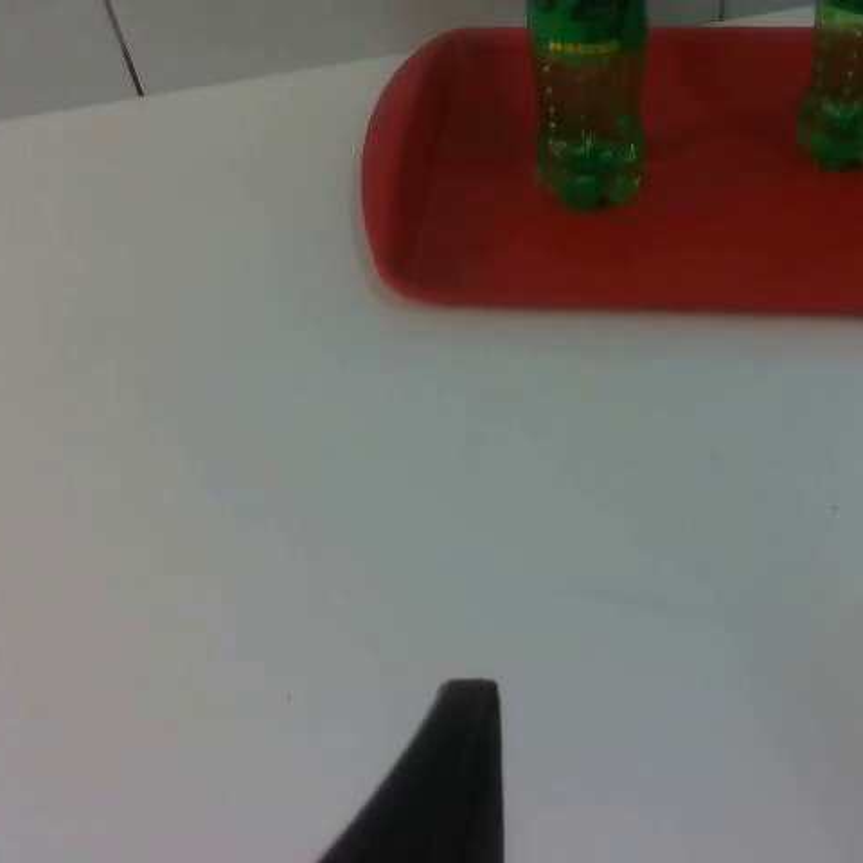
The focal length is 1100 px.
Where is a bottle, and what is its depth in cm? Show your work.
Location: (588, 44)
Edge pixels: (540, 105), (639, 105)
Size in pixels = 639 − 540 = 99 px
Real size ≈ 5.2 cm
Distance from the camera = focal length × real size / size in pixels = 1100 × 5.2 / 99 = 57.8 cm
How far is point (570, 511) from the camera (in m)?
0.493
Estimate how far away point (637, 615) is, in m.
0.458
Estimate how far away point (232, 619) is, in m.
0.465
